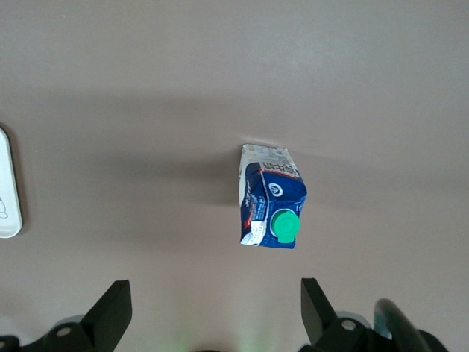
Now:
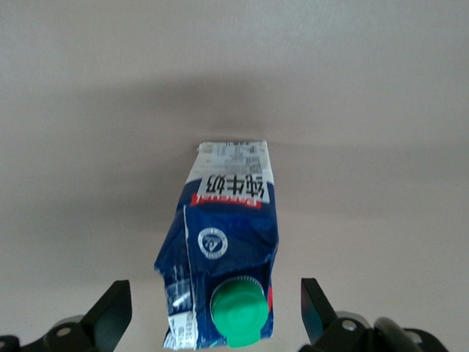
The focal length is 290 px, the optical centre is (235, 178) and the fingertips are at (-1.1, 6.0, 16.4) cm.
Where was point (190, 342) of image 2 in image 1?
[259, 237]
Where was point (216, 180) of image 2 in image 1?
[267, 163]
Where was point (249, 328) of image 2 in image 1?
[289, 233]
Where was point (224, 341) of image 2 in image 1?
[276, 239]
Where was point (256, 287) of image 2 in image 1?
[294, 214]
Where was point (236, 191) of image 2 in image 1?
[281, 170]
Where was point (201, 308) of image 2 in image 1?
[268, 219]
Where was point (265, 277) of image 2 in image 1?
[298, 211]
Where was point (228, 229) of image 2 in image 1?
[282, 185]
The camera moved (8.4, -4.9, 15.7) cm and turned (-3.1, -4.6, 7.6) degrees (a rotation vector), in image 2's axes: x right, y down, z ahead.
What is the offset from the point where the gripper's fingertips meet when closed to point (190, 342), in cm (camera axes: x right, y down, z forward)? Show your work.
Match in image 1: (259, 237)
Lens distortion: small
Without the rotation = (259, 237) rotated by (3.1, 4.6, -7.6) degrees = (289, 216)
Disparity in y = 216 - 342 = -126 px
Pixels from centre = 216 - 178 = 38 px
Depth = (focal length * move down - pixels from centre * move ahead) / disparity = (290 * (-4.9) - 38 * 15.7) / (-126) = (-1421 - 596.6) / (-126) = -2017.6 / (-126) = 16.0 cm
Right of the camera ≈ -2.5 cm
Down from the camera ≈ 9.2 cm
From the fingertips = (right, down, depth) - fingertips = (-2.5, 9.2, 16.0) - (-1.1, 6.0, 16.4) = (-1.4, 3.2, -0.4) cm
Between the fingers? no
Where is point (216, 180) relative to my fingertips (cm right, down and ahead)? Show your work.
Match in image 1: (267, 163)
Lens distortion: small
Without the rotation = (267, 163) rotated by (3.1, 4.6, -7.6) degrees = (288, 141)
Disparity in x = 288 - 216 = 72 px
Pixels from centre = 288 - 235 = 53 px
Depth = (focal length * move right - pixels from centre * move ahead) / disparity = (290 * 8.4 - 53 * 15.7) / 72 = (2436 - 832.1) / 72 = 1603.9 / 72 = 22.3 cm
Right of the camera = (x - centre x) * depth / focal length = (216 - 235) * 22.3 / 290 = -1.5 cm
Down from the camera = (y - centre y) * depth / focal length = (180 - 178) * 22.3 / 290 = 0.2 cm
From the fingertips = (right, down, depth) - fingertips = (-1.5, 0.2, 22.3) - (-1.1, 6.0, 16.4) = (-0.4, -5.8, 5.9) cm
Between the fingers? no
